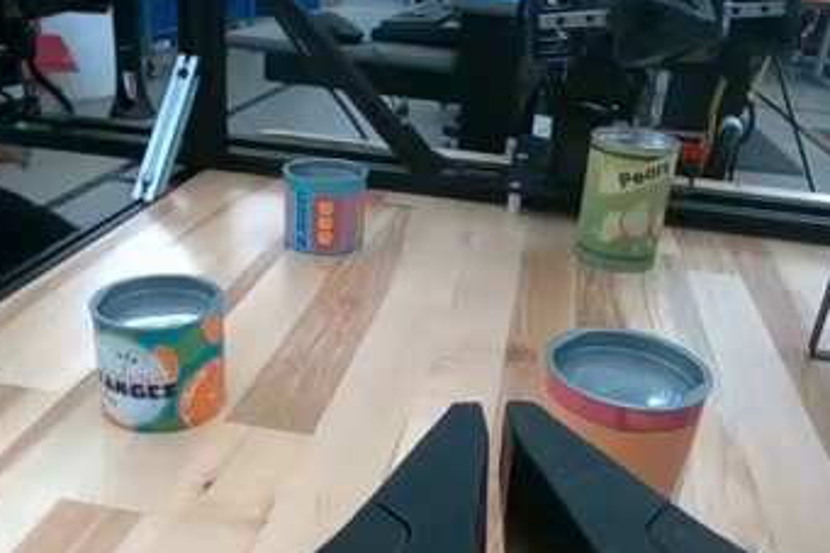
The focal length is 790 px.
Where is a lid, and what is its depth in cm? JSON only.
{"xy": [624, 369], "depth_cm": 31.9}
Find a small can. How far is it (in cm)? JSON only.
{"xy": [137, 310], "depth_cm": 39.8}
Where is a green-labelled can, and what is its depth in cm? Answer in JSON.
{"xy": [631, 174], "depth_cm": 59.1}
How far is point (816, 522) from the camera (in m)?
0.369
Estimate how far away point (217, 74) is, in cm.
75.8
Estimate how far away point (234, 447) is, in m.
0.390
